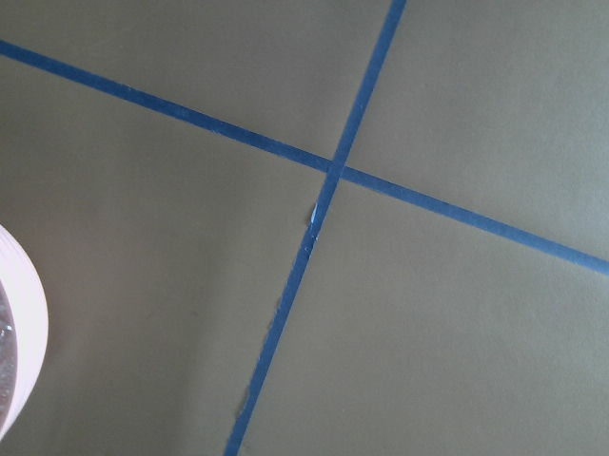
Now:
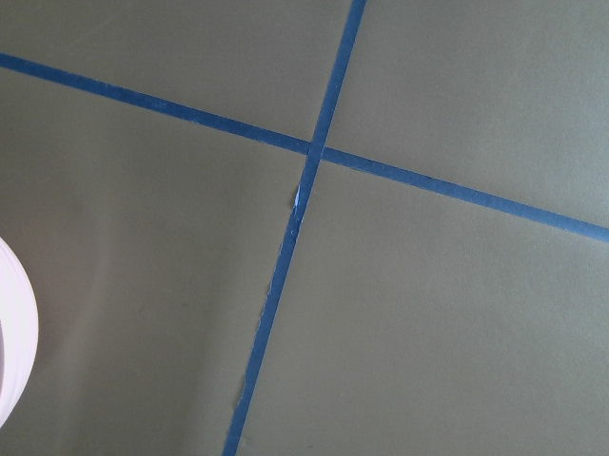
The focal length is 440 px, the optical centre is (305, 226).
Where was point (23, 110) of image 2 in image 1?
[43, 108]
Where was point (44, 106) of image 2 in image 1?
[64, 106]
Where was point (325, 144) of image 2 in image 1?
[346, 164]
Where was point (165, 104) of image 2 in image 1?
[187, 112]
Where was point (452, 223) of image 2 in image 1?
[465, 250]
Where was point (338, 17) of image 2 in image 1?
[368, 36]
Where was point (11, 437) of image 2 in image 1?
[15, 432]
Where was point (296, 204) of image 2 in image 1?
[312, 221]
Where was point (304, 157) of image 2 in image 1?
[324, 175]
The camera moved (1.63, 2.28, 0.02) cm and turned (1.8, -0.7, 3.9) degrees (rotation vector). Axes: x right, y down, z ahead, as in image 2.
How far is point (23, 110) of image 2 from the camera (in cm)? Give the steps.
Match in image 1: (43, 108)
Lens distortion: small
Without the rotation = (43, 108) rotated by (-1.8, 0.7, -3.9) degrees = (45, 141)
Parallax in y = 141 − 110 = 31 px
Pixels from centre = 141 − 226 = -85 px
Depth = (focal length × move down − pixels from centre × move ahead) / parallax = (440 × 2.28 − (-85) × 0.02) / 31 = (1003.2 − (-1.7)) / 31 = 1004.9 / 31 = 32.4 cm
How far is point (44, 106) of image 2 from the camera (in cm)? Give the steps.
Match in image 1: (64, 106)
Lens distortion: small
Without the rotation = (64, 106) rotated by (-1.8, 0.7, -3.9) degrees = (66, 138)
Parallax in y = 138 − 106 = 32 px
Pixels from centre = 138 − 226 = -88 px
Depth = (focal length × move down − pixels from centre × move ahead) / parallax = (440 × 2.28 − (-88) × 0.02) / 32 = (1003.2 − (-1.76)) / 32 = 1004.96 / 32 = 31.4 cm
